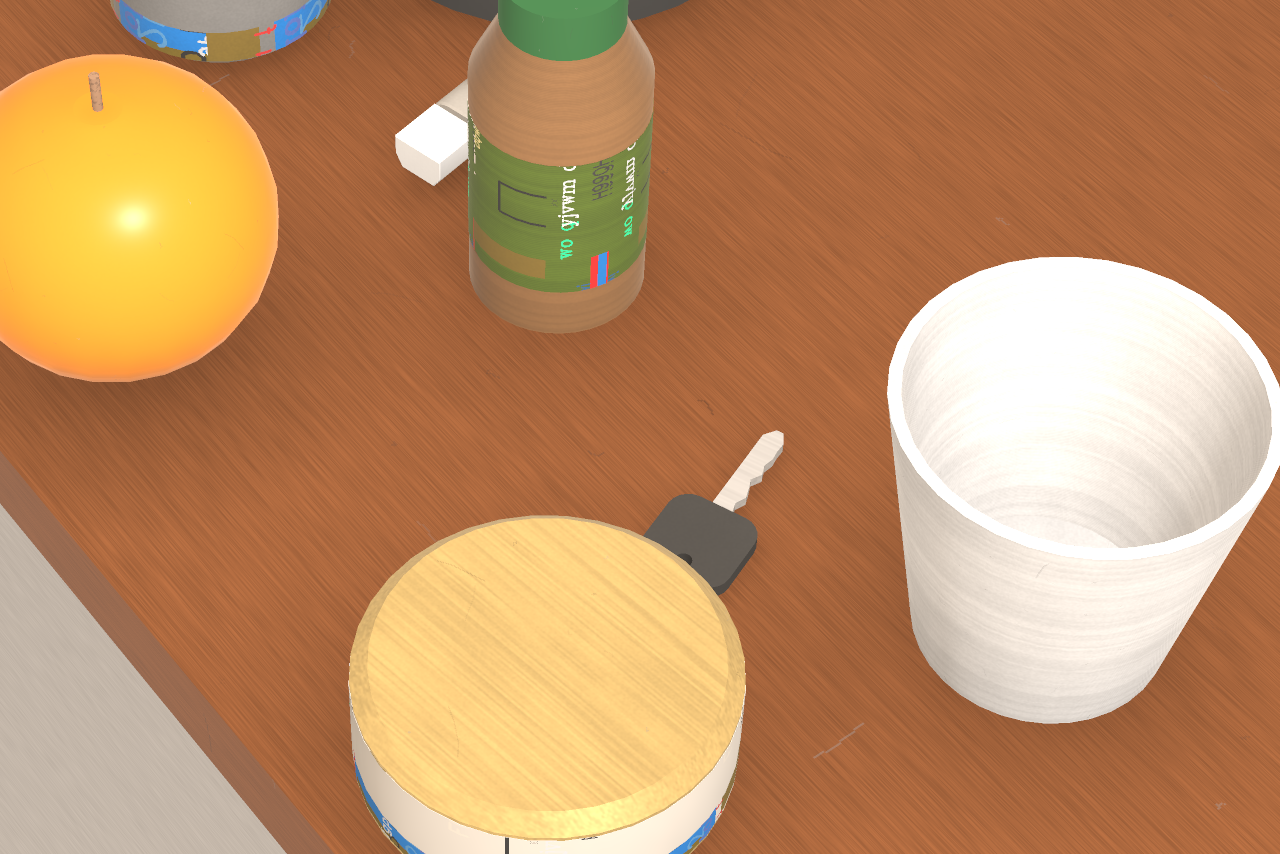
Q: Give me the range from the camera to the bottle at (559, 162). Answer in m. Round it. Leave out the unit.
A: 0.74
Q: From the viewpoint of this shot, is the can at (546, 695) under 1.2 meters away?
A: yes
Q: Estimate the distance from the camera to the cup at (1073, 458). Answer in m. Round it. Leave out the unit.
A: 0.73
Q: How far does the spot at (1143, 650) lie from the point of view of this shot? Answer in m. Round it. Leave out the unit.
A: 0.69
